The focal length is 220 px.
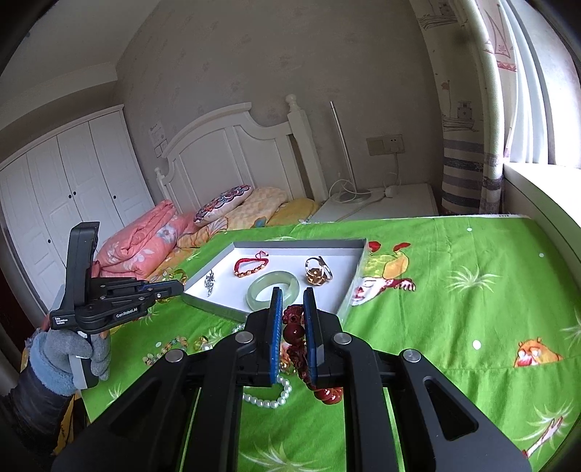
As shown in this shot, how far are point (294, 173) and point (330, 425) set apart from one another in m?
1.166

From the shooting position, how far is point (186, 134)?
135.0cm

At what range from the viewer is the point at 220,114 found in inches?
45.50

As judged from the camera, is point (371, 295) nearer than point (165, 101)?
Yes

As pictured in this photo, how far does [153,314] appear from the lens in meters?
0.366

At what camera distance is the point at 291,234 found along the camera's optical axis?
0.492 meters

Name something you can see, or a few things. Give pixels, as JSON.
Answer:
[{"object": "dark red bead bracelet", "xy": [296, 336]}]

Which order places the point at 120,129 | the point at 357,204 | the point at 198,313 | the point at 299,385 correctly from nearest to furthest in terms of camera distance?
the point at 299,385 → the point at 198,313 → the point at 357,204 → the point at 120,129

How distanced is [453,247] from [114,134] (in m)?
2.799

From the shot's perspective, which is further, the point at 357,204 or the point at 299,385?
the point at 357,204

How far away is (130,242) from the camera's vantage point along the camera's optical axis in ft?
3.257

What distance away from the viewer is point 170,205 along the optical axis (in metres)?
1.307

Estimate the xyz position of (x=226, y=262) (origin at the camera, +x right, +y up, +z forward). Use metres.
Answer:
(-0.137, -0.047, 0.454)

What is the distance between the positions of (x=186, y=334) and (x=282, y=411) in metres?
0.204

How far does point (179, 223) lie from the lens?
51.01 inches

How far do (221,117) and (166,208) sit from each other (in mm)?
674

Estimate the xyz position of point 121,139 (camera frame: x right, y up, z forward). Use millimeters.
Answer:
(-1849, 1090, 1714)

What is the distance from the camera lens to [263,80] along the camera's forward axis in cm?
98.9
